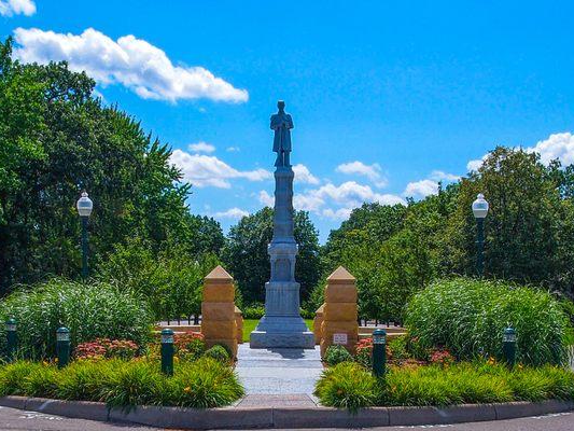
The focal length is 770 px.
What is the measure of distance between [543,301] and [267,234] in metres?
53.3

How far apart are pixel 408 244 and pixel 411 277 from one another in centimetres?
284

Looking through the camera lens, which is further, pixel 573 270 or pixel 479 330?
pixel 573 270

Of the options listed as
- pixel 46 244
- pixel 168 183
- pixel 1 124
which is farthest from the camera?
pixel 168 183

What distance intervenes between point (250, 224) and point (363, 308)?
106 ft

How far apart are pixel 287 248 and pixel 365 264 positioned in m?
17.9

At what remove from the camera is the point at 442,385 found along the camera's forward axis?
10595 mm

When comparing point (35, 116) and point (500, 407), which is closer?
point (500, 407)

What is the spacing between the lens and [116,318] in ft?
46.9

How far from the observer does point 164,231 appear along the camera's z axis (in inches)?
1932

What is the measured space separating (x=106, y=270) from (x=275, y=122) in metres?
11.2

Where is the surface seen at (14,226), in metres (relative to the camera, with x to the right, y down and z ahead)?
(-12.48, 0.52, 34.97)

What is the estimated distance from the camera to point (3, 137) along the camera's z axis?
94.7ft

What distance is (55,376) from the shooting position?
1118cm

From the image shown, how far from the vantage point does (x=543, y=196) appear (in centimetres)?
3982

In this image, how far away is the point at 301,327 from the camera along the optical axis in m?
21.8

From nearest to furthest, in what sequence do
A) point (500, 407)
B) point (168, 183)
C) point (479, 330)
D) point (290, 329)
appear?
point (500, 407) < point (479, 330) < point (290, 329) < point (168, 183)

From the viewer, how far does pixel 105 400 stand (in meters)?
10.4

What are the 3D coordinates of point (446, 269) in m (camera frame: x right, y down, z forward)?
(8.49, 2.90, 40.85)

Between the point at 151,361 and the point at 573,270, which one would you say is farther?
the point at 573,270

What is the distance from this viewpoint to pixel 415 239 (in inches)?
1221

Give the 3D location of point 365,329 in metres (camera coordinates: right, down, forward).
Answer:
(2.32, 3.35, 22.63)

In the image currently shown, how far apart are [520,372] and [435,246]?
34710 millimetres
